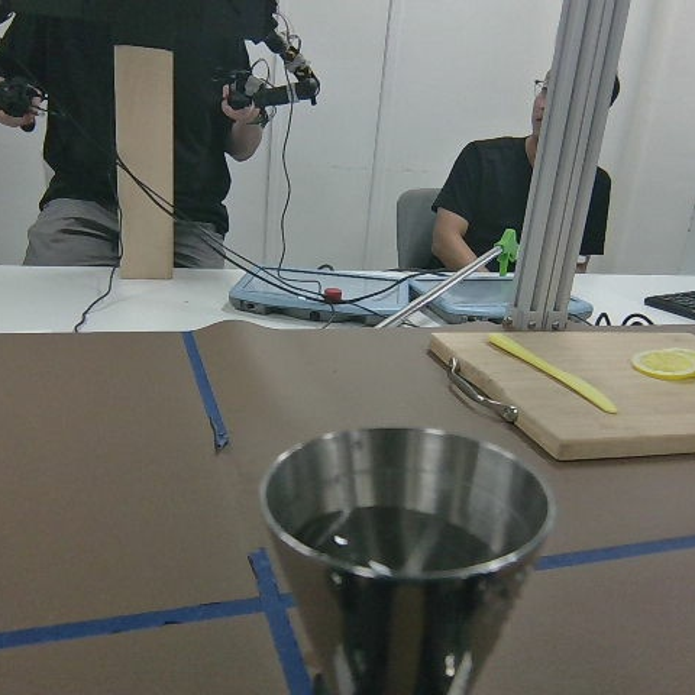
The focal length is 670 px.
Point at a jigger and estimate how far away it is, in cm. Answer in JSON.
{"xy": [407, 532], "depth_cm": 14.0}
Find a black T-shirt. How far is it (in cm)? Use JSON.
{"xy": [35, 57], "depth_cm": 149.5}
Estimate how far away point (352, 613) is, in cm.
10.4
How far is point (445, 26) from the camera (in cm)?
255.0
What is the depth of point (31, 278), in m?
1.18
